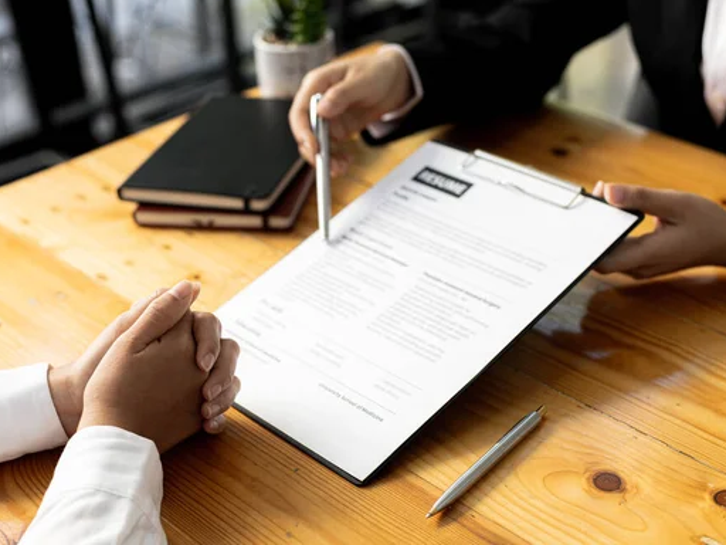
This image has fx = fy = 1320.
the clipboard near (431, 176) distance from lens (cm): 106
distance from the stacked notebook near (224, 171) to the white paper document near (403, 305) (cm): 22
distance from camera to the white paper document near (403, 305) (cm): 95
the spot at (315, 423) z-depth (cm): 88
the stacked notebook near (224, 171) camera range (cm): 107
the spot at (341, 298) camera distance (cm): 96
